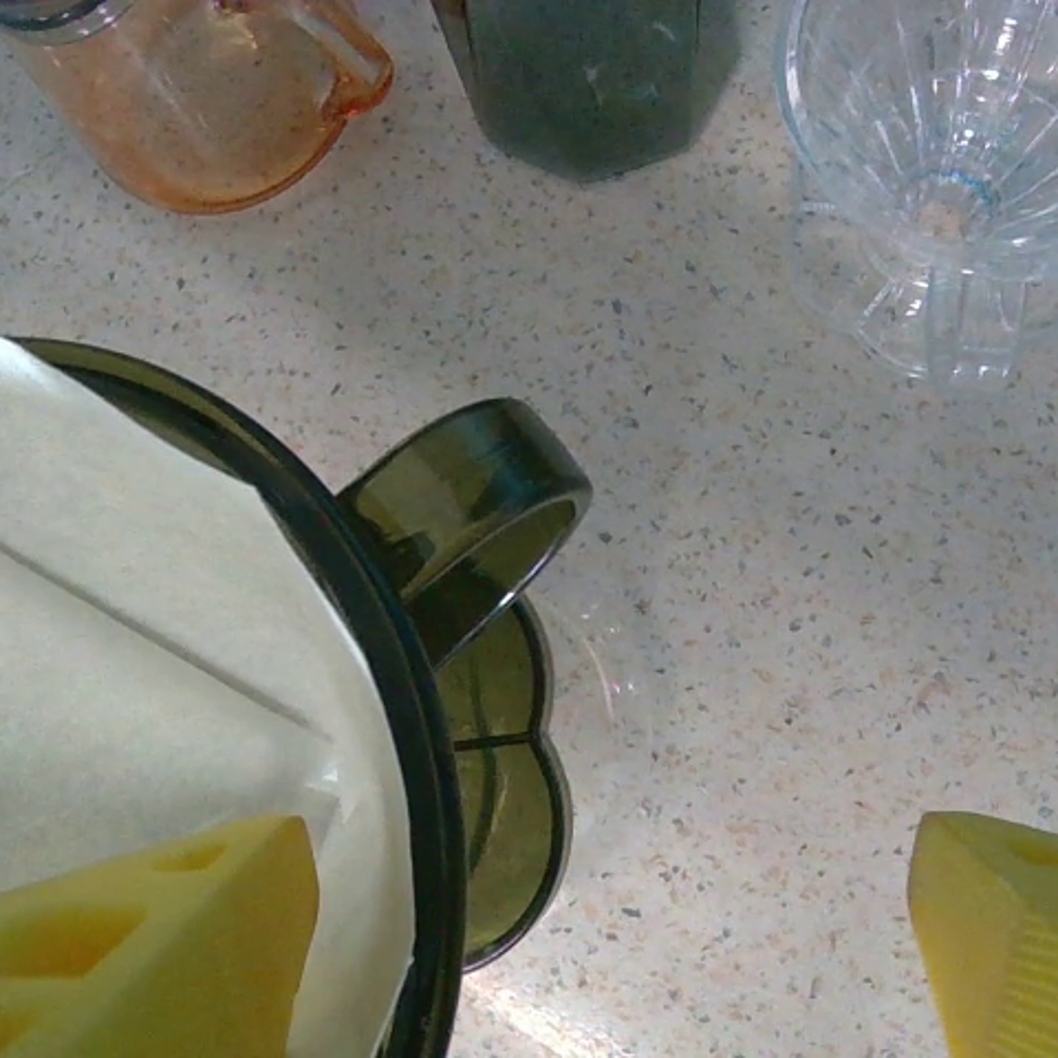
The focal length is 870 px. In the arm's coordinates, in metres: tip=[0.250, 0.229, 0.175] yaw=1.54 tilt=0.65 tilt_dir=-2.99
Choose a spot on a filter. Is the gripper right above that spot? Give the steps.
Filter: pixel (67, 640)
Spot straight below the gripper: (682, 752)
Gap right in the picture: about -0.064 m
Gap up in the picture: about 0.024 m
Picture right, in the arm's axes = (cos(yaw), sin(yaw)) = (cos(1.54), sin(1.54)) = (0.031, 1.000)
Picture up, in the arm's axes = (-sin(yaw), cos(yaw)) = (-1.000, 0.031)
Move = gap right * picture right + gap up * picture up = -0.064 * (0.031, 1.000) + 0.024 * (-1.000, 0.031) = (-0.026, -0.063) m
Target = tip + move = (0.250, 0.229) + (-0.026, -0.063) = (0.224, 0.166) m
Length of the move = sqrt((-0.026)^2 + (-0.063)^2) = 0.068 m
Lined up (within 0.02 m)? 0.068 >= 0.02, so no
